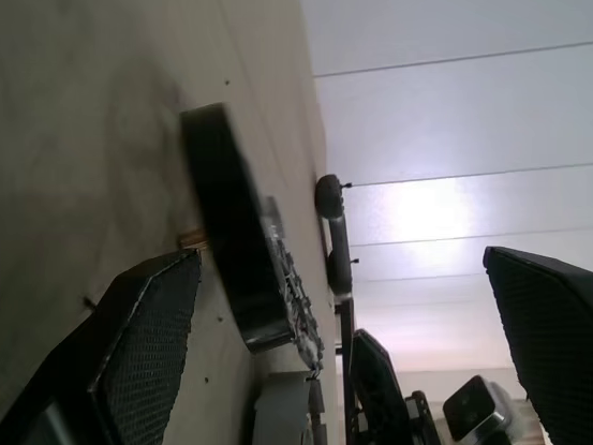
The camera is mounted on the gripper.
[INFO] the spot at (213, 5)/the spot at (583, 394) closer to camera: spot at (583, 394)
[INFO] depth of the spot at (183, 115) (cm): 13.8
[INFO] the spot at (427, 416) depth (from camera) (cm): 29.5
[INFO] depth at the spot at (108, 330) (cm): 6.2
[INFO] the spot at (108, 330) ↔ the spot at (183, 115) distance (cm): 9.2
